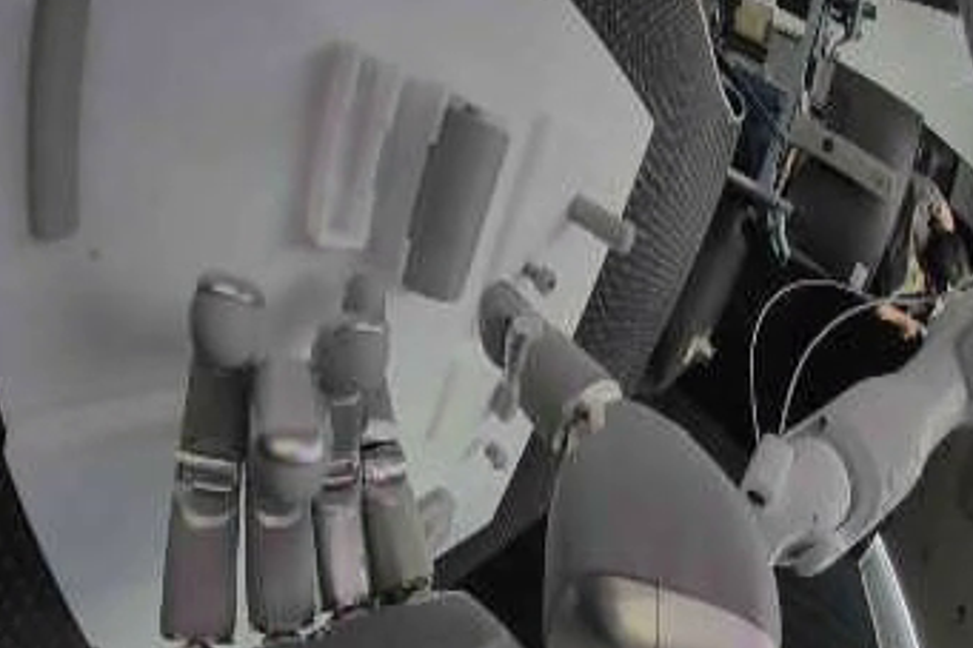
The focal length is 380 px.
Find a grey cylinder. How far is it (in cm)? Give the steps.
Position in the image: (455, 189)
Edges: (419, 193), (485, 213)
Size in the image = sqrt((485 - 419)**2 + (213 - 193)**2) = 69 px
True size ~ 2.5 cm
Distance = focal length * true size / size in the image = 380 * 2.5 / 69 = 13.8 cm
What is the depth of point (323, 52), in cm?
10.3
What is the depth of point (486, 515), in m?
0.423
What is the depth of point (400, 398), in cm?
21.3
